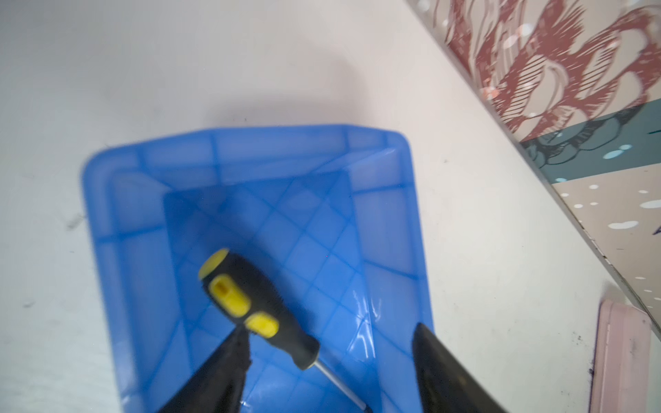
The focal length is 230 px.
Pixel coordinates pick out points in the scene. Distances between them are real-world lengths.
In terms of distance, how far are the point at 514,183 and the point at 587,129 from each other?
0.097 meters

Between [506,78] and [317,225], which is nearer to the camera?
[317,225]

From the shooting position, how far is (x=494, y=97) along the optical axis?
0.920 ft

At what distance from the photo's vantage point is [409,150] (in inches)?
4.92

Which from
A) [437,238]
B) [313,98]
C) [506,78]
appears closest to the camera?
[313,98]

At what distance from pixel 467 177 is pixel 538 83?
12.9 cm

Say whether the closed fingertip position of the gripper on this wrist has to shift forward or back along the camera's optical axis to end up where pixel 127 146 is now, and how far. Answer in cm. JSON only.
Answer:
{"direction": "back", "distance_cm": 1.7}

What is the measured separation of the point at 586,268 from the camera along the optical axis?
1.078 feet

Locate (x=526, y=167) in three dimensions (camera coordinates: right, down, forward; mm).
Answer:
(236, -38, 276)

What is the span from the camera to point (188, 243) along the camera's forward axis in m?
0.129

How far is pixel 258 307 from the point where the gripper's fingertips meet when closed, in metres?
0.045

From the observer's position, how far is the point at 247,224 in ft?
0.468

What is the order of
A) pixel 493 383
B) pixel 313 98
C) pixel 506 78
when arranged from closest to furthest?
pixel 313 98 < pixel 493 383 < pixel 506 78

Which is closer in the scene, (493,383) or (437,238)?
(437,238)

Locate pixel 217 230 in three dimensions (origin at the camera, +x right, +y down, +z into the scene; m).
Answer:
(-0.065, 0.016, 0.135)

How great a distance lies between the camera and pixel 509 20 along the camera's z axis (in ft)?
0.716

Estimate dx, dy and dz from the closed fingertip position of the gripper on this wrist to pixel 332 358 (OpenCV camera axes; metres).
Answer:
(0.003, 0.052, 0.069)

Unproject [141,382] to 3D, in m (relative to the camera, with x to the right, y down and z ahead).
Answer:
(-0.063, 0.057, 0.078)

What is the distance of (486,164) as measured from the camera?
246 mm

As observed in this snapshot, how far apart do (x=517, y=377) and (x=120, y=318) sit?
360 millimetres

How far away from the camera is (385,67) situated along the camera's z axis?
19.6cm

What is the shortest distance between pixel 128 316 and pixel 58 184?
86 mm

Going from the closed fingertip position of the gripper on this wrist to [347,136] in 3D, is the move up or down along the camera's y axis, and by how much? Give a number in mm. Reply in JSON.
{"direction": "up", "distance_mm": 80}

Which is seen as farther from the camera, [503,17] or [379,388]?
[503,17]

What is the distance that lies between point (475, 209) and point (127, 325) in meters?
0.270

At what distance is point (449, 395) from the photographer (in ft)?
0.216

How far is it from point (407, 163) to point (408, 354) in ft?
0.383
